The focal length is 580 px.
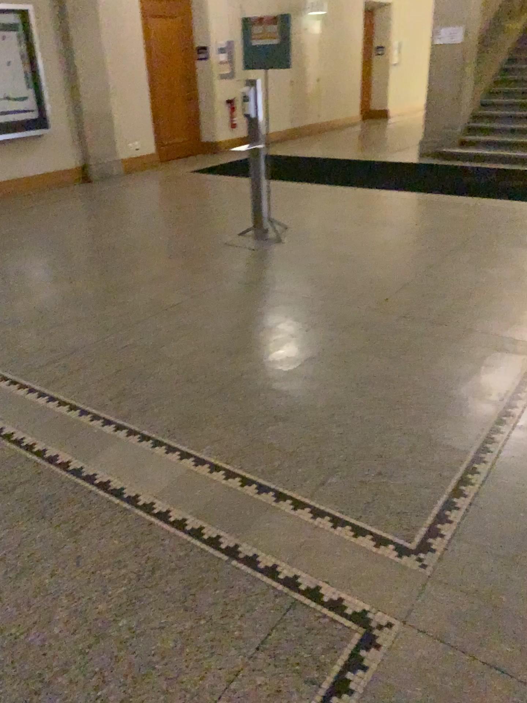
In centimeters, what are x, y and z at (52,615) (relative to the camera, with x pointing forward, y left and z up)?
(174, 63, -81)

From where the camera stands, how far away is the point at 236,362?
10.5ft

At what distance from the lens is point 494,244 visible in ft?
16.2

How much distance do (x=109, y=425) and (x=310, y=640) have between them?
1.39m

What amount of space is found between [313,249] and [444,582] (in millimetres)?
3532

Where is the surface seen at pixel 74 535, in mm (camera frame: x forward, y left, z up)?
(2029, 657, -669)

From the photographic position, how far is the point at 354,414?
2.68m

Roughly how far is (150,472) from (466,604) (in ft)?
4.09

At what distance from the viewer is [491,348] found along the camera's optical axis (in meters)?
3.22

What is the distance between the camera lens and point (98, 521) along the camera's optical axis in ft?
6.84

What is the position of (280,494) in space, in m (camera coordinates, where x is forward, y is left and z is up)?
(2.20, -0.07, -0.57)

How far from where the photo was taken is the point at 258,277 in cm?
443

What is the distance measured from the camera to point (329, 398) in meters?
2.82

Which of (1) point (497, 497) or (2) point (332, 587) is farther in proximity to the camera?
(1) point (497, 497)

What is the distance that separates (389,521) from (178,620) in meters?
0.79

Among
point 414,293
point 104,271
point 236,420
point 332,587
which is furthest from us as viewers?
point 104,271

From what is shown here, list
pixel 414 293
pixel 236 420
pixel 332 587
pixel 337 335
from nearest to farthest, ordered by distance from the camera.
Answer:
pixel 332 587
pixel 236 420
pixel 337 335
pixel 414 293

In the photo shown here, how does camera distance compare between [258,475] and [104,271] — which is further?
[104,271]

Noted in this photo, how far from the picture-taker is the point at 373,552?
191 cm

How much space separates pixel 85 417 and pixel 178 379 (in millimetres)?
525

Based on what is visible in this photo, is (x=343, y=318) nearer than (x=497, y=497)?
No

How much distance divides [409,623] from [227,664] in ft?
1.73

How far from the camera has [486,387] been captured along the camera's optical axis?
2.84 m
